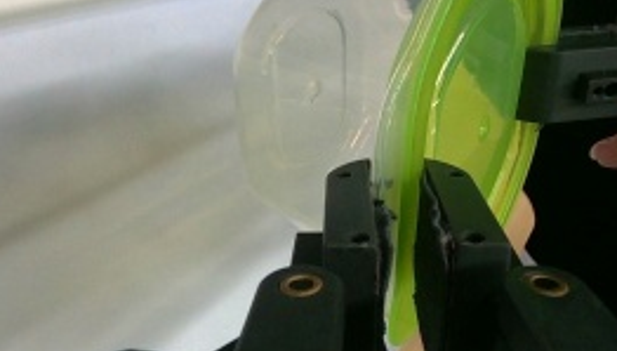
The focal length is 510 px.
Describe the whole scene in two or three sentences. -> A black two-jawed gripper is holding the edge of a bright green, see-through lid. A clear, colourless piece with rounded corners is just behind it. The left side is a blurry silvery surface, while the right side is dark, with part of a person's hand showing.
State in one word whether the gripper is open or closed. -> Closed
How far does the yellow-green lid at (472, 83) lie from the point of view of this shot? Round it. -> 16 centimeters
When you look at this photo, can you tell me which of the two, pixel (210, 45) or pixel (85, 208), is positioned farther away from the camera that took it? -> Pixel (210, 45)
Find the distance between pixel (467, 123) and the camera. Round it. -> 16 centimeters
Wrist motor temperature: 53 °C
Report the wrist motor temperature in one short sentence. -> The wrist motor temperature is 53 °C.
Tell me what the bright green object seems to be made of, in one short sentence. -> It seems to be made of translucent plastic.
